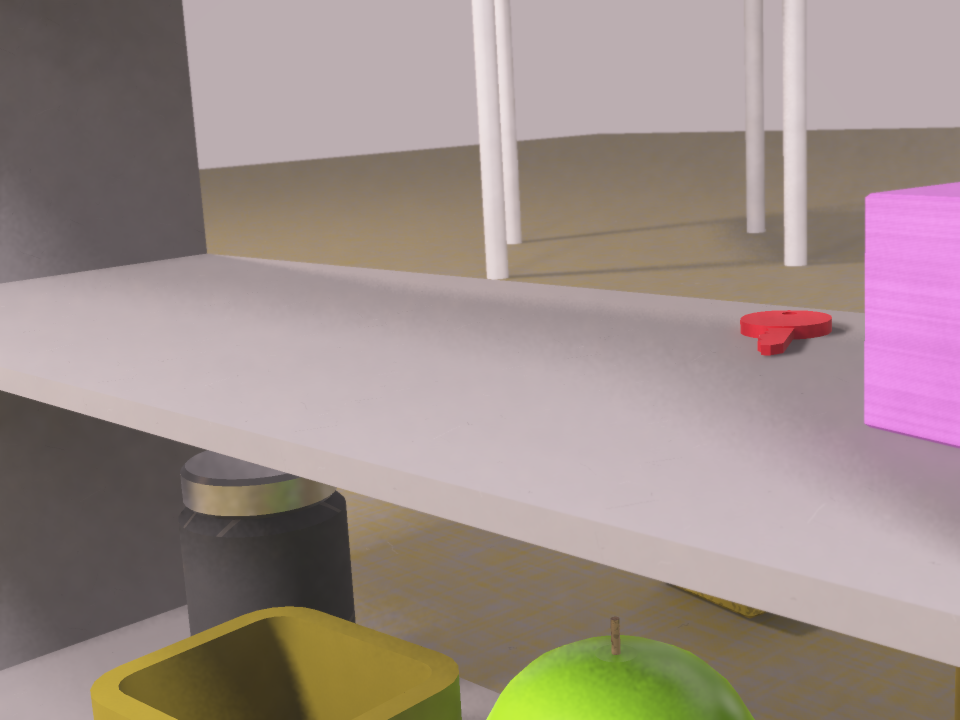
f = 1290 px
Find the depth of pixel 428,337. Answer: 356 mm
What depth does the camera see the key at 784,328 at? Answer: 325 mm
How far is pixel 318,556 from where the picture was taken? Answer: 465 mm
